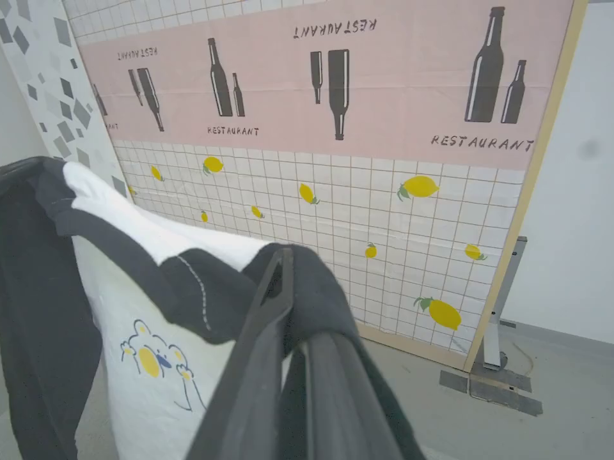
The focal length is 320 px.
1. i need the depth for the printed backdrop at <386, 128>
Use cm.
Depth: 68 centimeters.
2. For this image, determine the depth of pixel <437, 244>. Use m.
Its depth is about 0.76 meters.
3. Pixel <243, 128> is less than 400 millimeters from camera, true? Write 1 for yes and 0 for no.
0
